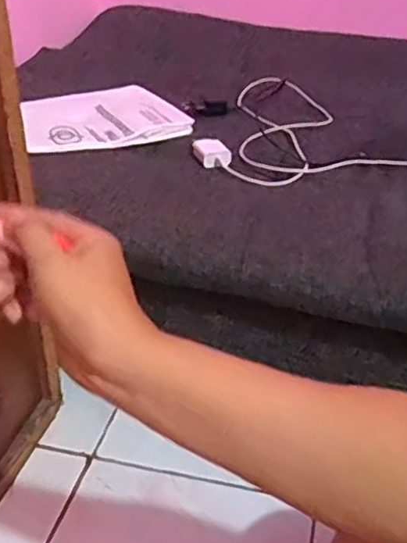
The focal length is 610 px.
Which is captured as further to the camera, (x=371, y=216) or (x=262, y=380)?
(x=371, y=216)

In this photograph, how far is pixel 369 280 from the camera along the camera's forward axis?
672mm

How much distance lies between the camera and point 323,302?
0.66 meters

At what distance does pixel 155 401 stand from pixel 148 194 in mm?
471

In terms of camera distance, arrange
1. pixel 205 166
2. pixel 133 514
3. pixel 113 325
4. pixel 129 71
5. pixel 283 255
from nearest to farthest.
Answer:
pixel 113 325 < pixel 283 255 < pixel 133 514 < pixel 205 166 < pixel 129 71

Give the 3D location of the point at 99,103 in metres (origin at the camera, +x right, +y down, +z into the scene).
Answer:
(-0.170, -0.281, 1.007)

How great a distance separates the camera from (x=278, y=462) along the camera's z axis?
14.24 inches

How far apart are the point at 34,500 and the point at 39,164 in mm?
439

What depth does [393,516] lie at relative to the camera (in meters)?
0.36

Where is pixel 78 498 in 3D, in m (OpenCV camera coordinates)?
(-0.152, 0.278, 0.771)

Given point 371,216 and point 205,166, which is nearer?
point 371,216

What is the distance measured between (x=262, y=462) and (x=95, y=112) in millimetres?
756

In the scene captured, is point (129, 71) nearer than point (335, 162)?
No

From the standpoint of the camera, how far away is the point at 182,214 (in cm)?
75.5

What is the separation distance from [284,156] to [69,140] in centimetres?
32.2

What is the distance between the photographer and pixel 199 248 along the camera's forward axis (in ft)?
2.32

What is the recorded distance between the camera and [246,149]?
908 millimetres

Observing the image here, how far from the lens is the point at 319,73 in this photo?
4.593ft

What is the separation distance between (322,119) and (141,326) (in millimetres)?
776

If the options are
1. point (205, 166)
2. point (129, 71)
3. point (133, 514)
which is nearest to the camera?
point (133, 514)

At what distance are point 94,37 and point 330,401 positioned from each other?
43.98 inches

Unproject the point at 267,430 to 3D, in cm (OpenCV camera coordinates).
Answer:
(3.9, 9.3, 35.8)

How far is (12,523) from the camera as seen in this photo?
755 mm
